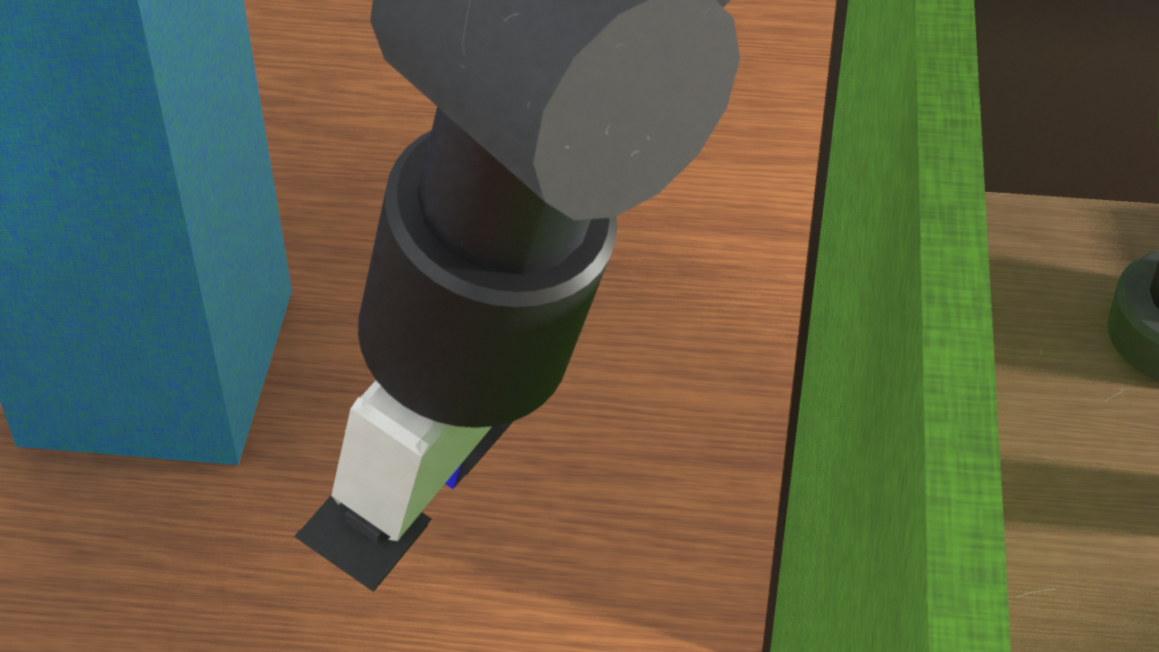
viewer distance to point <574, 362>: 2.11 m
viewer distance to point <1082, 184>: 1.35 m
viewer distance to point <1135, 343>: 1.07 m
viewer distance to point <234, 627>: 1.87 m
